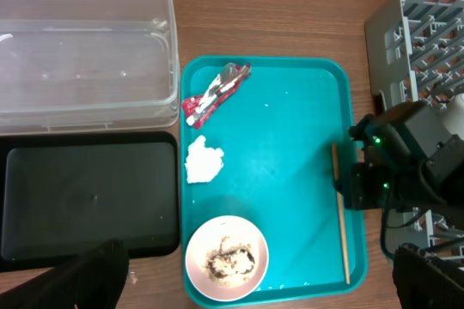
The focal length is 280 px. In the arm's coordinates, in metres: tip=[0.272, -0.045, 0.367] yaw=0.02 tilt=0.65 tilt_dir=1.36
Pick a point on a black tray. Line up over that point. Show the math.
Black tray: at (82, 188)
Going straight down, the gripper lands at: (221, 216)
Error right in the picture ~ -0.214 m
Error up in the picture ~ 0.039 m
Picture right, in the arm's axes = (cos(yaw), sin(yaw)) = (cos(0.02), sin(0.02)) = (1.000, 0.020)
Picture up, in the arm's axes = (-sin(yaw), cos(yaw)) = (-0.020, 1.000)
Move = error right * picture right + error up * picture up = -0.214 * (1.000, 0.020) + 0.039 * (-0.020, 1.000) = (-0.215, 0.035) m
New position = tip + move = (0.272, -0.045) + (-0.215, 0.035) = (0.057, -0.010) m
Distance to move = sqrt((-0.215)**2 + 0.035**2) = 0.218 m
Lined up already (within 0.02 m)? 0.218 >= 0.02, so no
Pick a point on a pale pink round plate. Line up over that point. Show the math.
Pale pink round plate: at (231, 227)
Going straight down, the gripper lands at: (221, 216)
Error right in the picture ~ 0.016 m
Error up in the picture ~ -0.016 m
Picture right, in the arm's axes = (cos(yaw), sin(yaw)) = (cos(0.02), sin(0.02)) = (1.000, 0.020)
Picture up, in the arm's axes = (-sin(yaw), cos(yaw)) = (-0.020, 1.000)
Move = error right * picture right + error up * picture up = 0.016 * (1.000, 0.020) + (-0.016) * (-0.020, 1.000) = (0.016, -0.016) m
New position = tip + move = (0.272, -0.045) + (0.016, -0.016) = (0.288, -0.061) m
Distance to move = sqrt(0.016**2 + (-0.016)**2) = 0.023 m
Lined up already (within 0.02 m)? 0.023 >= 0.02, so no
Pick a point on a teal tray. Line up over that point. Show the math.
Teal tray: at (275, 127)
Going straight down, the gripper lands at: (221, 216)
Error right in the picture ~ 0.090 m
Error up in the picture ~ 0.153 m
Picture right, in the arm's axes = (cos(yaw), sin(yaw)) = (cos(0.02), sin(0.02)) = (1.000, 0.020)
Picture up, in the arm's axes = (-sin(yaw), cos(yaw)) = (-0.020, 1.000)
Move = error right * picture right + error up * picture up = 0.090 * (1.000, 0.020) + 0.153 * (-0.020, 1.000) = (0.087, 0.155) m
New position = tip + move = (0.272, -0.045) + (0.087, 0.155) = (0.359, 0.110) m
Distance to move = sqrt(0.087**2 + 0.155**2) = 0.178 m
Lined up already (within 0.02 m)? 0.178 >= 0.02, so no
